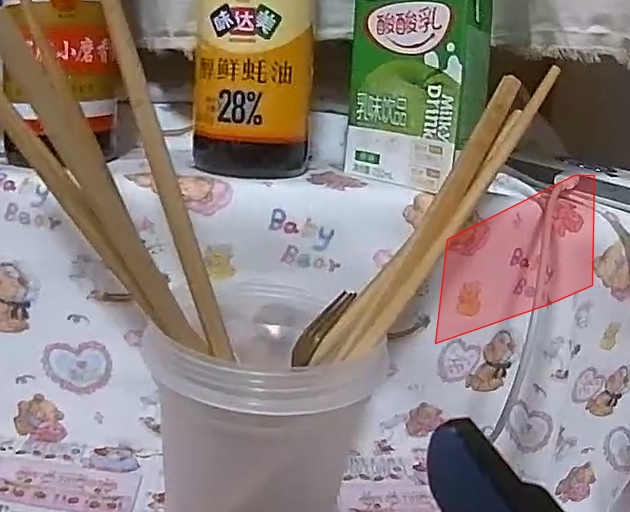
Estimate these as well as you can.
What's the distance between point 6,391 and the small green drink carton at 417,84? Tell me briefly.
They're about 266 millimetres apart.
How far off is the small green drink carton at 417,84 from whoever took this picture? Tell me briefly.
Maybe 273 millimetres.
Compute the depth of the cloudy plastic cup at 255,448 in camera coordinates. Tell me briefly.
Depth: 193 millimetres.
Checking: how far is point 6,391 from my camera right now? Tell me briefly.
265 millimetres, roughly.
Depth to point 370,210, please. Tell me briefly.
About 269 millimetres.
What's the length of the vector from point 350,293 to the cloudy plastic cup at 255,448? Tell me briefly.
I get 104 millimetres.
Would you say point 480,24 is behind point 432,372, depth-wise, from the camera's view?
Nope
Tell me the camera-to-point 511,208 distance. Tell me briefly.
Approximately 287 millimetres.
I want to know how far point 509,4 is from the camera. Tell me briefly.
Somewhere near 278 millimetres.
